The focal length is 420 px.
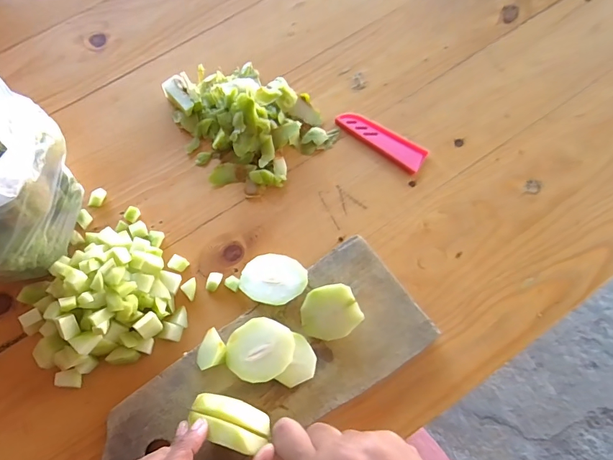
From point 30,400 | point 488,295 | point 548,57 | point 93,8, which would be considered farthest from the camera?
point 548,57

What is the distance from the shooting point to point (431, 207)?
394mm

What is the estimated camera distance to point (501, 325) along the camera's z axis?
0.36 metres

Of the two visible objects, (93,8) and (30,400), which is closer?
(30,400)

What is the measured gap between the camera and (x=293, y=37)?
45.0 cm

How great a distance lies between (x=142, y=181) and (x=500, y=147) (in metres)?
0.33

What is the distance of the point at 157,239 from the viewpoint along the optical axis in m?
0.34

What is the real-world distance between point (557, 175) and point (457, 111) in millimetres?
108

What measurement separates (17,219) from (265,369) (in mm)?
205

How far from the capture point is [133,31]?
16.73 inches

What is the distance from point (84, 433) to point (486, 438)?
3.345 ft

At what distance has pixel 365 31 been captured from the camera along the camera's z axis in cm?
46.3

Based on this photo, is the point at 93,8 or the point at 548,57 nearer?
the point at 93,8

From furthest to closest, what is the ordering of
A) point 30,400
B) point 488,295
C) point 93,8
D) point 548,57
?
point 548,57
point 93,8
point 488,295
point 30,400

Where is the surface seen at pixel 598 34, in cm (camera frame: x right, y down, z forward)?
(29.2, -19.5, 49.2)

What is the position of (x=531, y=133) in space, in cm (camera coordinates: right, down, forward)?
(20.9, -8.8, 43.8)

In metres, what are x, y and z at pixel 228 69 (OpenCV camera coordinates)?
(-0.080, -0.158, 0.425)

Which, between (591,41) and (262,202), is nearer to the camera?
(262,202)

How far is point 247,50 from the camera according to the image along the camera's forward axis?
43.4 cm

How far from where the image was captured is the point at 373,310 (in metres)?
0.34

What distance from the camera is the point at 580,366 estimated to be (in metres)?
1.12

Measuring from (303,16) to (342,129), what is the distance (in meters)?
0.14

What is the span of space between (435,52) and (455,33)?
0.106ft
